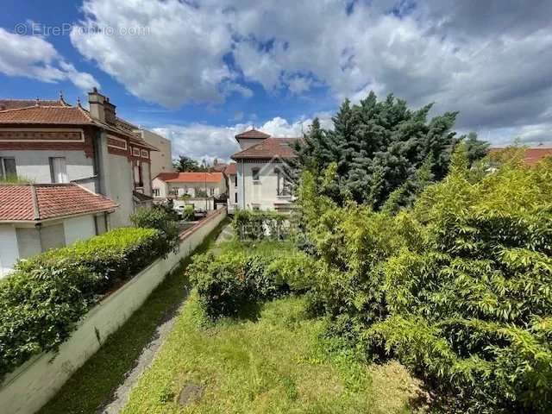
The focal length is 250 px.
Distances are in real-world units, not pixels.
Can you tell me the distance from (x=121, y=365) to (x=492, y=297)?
257 inches

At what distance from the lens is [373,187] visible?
26.2ft

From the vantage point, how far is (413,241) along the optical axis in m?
4.19

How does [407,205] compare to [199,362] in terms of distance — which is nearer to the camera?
[199,362]

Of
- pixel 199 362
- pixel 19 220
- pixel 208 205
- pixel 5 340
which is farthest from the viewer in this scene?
pixel 208 205

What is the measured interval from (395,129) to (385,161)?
171 centimetres

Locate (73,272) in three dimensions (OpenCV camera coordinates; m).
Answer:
(-3.95, 1.27, 4.84)

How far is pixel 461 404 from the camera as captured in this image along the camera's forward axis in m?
3.97

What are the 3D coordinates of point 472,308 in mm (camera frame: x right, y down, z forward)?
(2474, 1278, 3125)

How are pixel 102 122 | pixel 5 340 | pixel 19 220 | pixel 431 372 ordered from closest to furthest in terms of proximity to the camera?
pixel 5 340
pixel 431 372
pixel 19 220
pixel 102 122

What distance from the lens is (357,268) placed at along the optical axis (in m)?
4.99

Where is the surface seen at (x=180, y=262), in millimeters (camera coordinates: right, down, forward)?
(-4417, 2578, 11484)

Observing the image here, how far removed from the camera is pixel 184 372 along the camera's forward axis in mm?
4902

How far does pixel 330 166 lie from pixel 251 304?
15.2 feet

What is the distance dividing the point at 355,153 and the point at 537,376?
7587 mm

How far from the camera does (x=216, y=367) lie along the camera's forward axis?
197 inches

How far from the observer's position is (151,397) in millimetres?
4309

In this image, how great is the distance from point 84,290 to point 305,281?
194 inches

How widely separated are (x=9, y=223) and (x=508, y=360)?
12.4 m

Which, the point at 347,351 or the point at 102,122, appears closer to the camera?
the point at 347,351

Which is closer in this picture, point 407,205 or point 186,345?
point 186,345

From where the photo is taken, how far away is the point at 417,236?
413 cm

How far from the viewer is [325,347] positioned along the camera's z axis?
5402mm
